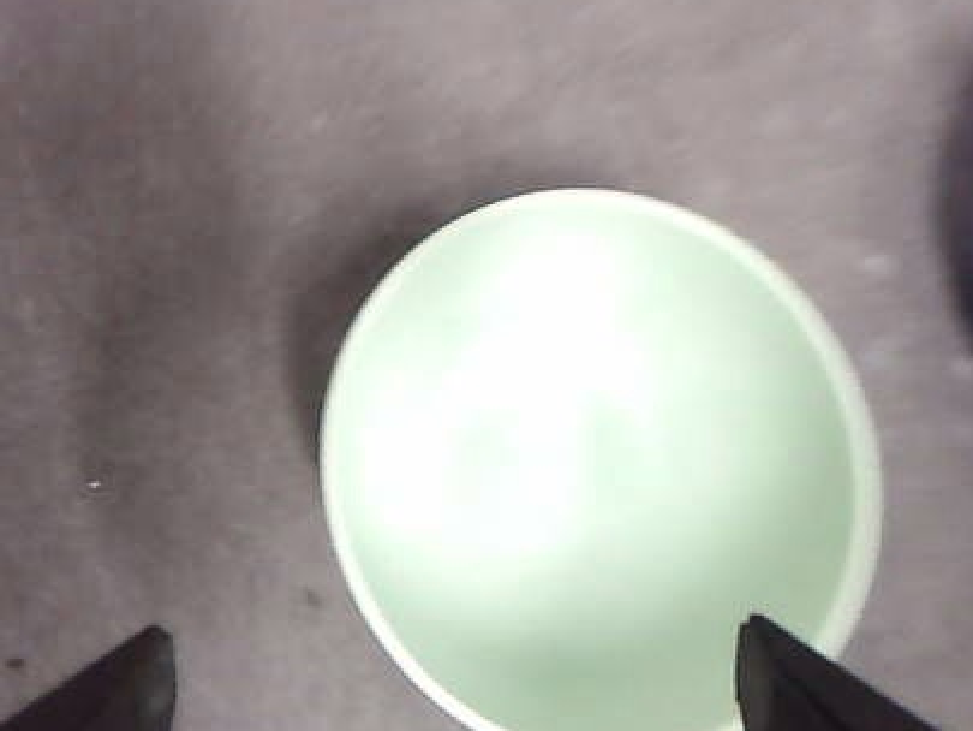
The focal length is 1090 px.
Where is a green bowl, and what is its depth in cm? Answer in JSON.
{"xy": [599, 436], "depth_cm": 30.8}
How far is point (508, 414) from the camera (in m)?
0.304
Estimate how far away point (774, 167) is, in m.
0.349
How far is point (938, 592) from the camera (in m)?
0.332
